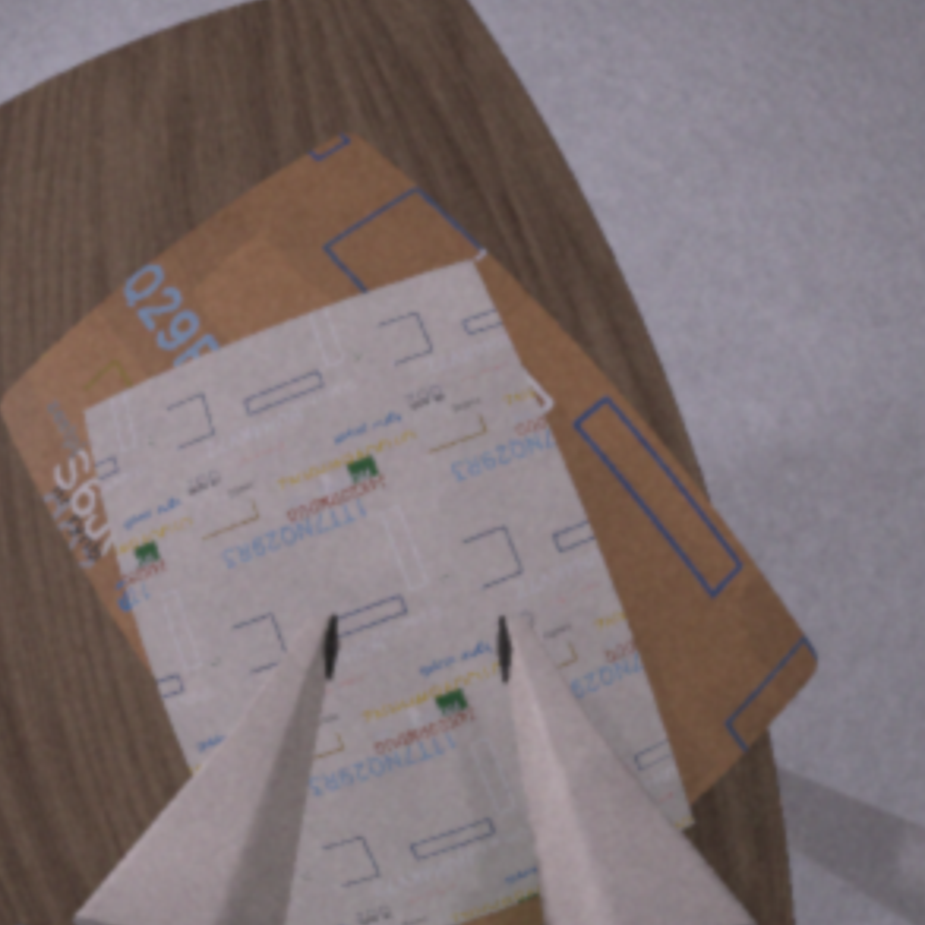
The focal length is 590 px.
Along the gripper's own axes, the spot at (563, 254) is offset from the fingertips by 73 millimeters to the right, 106 millimeters up and 174 millimeters forward.
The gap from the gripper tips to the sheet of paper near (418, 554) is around 102 millimeters.
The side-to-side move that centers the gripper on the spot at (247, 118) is 104 millimeters to the left.
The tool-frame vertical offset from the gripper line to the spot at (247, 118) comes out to 199 millimeters up.
